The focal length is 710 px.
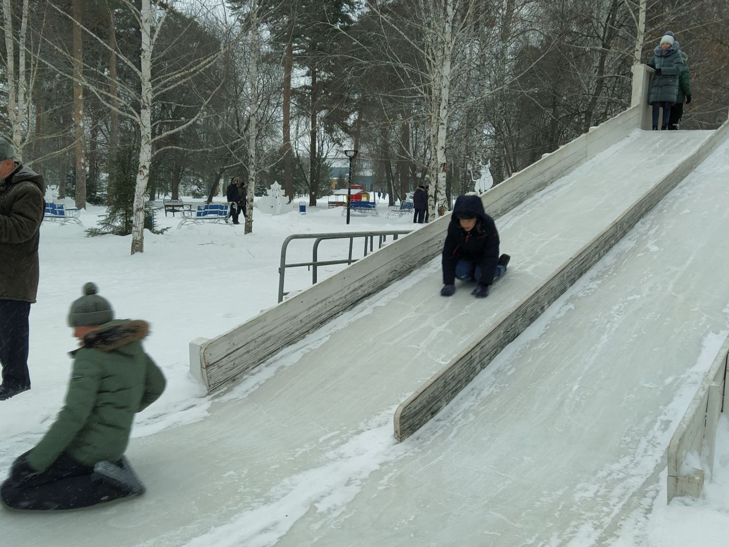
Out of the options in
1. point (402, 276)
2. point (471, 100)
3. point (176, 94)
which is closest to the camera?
point (402, 276)

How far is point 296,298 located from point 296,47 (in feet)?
80.8

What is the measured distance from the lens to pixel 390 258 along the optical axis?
7.03 metres

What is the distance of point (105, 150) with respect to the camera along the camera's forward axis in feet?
115

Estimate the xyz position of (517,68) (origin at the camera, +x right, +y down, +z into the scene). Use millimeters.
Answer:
(5084, -6818, 23840)

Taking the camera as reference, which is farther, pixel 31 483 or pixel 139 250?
pixel 139 250

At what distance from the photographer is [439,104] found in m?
15.4

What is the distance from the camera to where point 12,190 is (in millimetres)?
4463

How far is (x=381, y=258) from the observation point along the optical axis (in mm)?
6881

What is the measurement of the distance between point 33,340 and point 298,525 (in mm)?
4580

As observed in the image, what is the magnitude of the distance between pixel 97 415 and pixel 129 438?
0.45m

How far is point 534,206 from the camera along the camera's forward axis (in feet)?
30.5

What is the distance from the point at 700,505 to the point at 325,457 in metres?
1.88

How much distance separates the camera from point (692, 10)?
2079 centimetres

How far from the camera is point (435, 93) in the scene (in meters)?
15.2

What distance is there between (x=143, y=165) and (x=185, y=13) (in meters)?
5.43

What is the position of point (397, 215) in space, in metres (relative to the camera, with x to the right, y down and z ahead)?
(1.39, -2.45, 30.20)

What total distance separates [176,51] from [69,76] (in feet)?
39.3

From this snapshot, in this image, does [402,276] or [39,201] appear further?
[402,276]

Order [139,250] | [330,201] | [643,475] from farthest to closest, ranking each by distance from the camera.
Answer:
[330,201]
[139,250]
[643,475]

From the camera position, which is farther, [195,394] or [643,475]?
[195,394]

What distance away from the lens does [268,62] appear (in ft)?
69.6

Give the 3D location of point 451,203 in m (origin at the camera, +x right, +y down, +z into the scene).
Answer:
(4.22, -3.39, 34.71)
